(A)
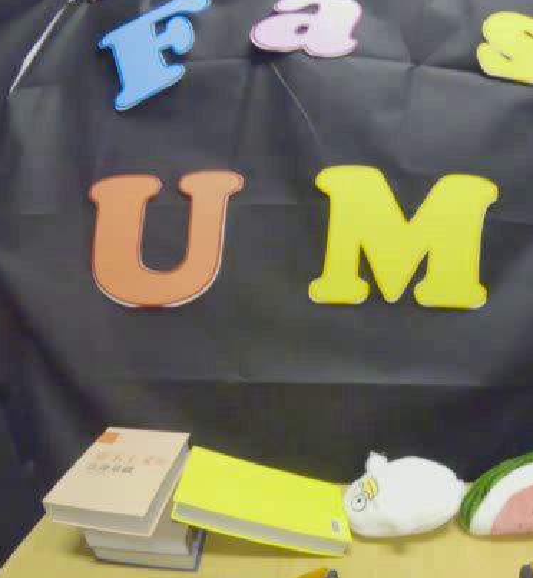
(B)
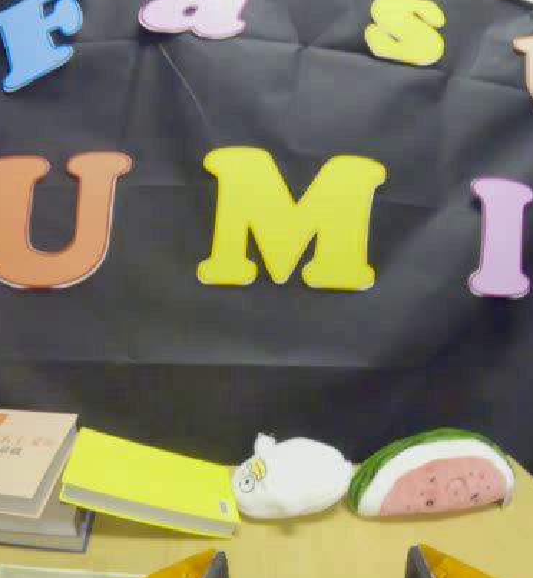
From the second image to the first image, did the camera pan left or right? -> left
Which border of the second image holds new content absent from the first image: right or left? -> right
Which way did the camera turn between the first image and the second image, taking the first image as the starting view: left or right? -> right
